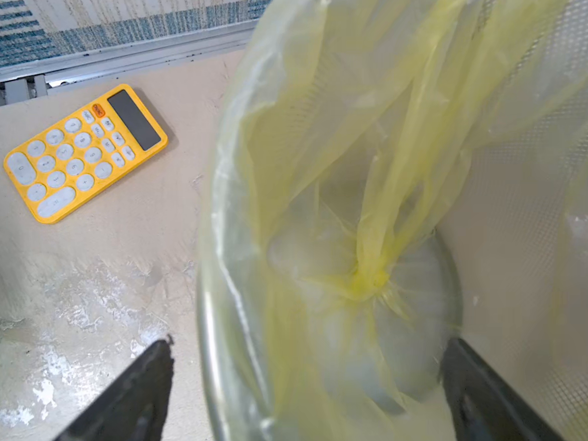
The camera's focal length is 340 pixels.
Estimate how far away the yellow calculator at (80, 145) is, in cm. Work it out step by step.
Actual size ≈ 8.5 cm
Endpoints: (63, 118), (106, 187)
Apparent size = √((106 - 63)² + (187 - 118)²) = 81 px
Distance = focal length × actual size / apparent size = 340 × 8.5 / 81 = 35.7 cm
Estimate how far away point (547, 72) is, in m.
0.18
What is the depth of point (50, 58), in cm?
43.2
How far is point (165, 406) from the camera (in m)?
0.09
